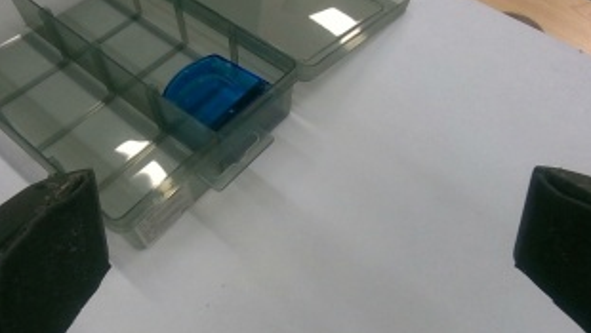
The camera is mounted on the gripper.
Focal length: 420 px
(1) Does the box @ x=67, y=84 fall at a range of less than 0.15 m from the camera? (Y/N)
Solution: N
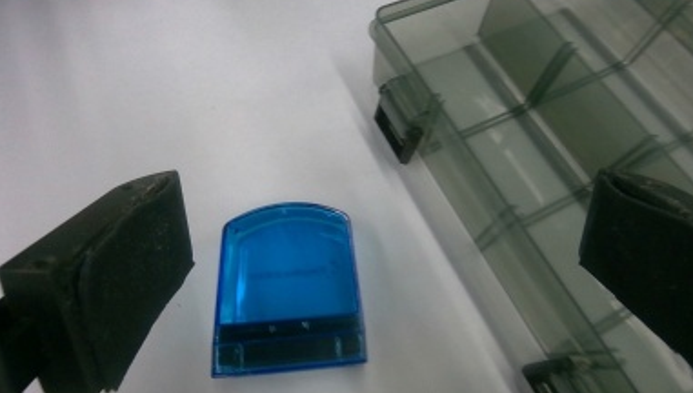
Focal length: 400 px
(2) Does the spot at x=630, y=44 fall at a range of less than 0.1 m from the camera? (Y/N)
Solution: N
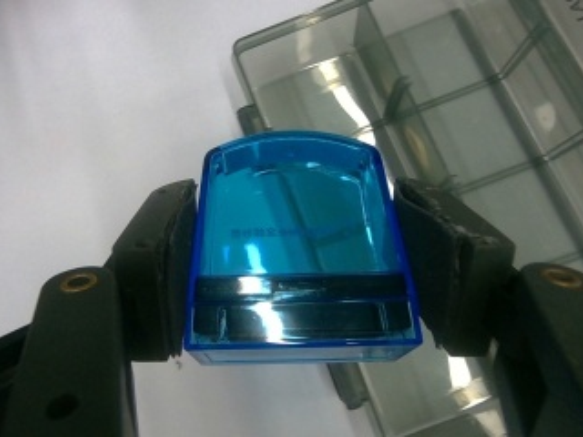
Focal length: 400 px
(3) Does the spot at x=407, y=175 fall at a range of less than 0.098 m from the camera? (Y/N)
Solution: N
